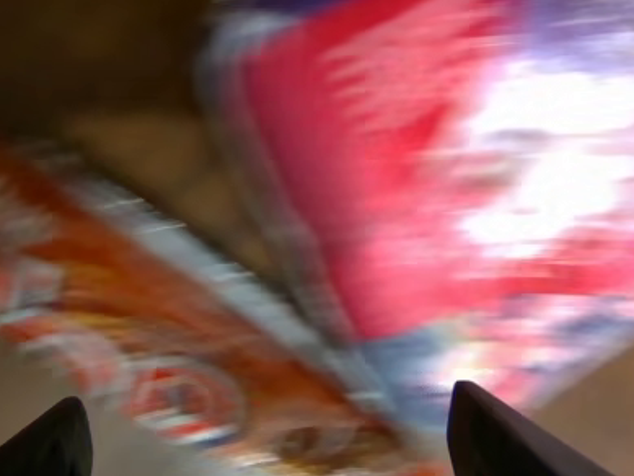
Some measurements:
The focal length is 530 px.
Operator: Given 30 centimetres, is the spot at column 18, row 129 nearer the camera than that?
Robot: Yes.
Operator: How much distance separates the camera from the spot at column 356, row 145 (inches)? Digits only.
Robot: 4.9
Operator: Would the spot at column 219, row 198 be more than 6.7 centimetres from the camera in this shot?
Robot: Yes.
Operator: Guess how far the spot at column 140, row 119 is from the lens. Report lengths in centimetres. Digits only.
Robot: 15.2
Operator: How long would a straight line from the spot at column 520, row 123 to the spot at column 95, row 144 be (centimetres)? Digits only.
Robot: 11.4
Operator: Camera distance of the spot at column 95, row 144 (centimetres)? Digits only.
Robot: 14.8
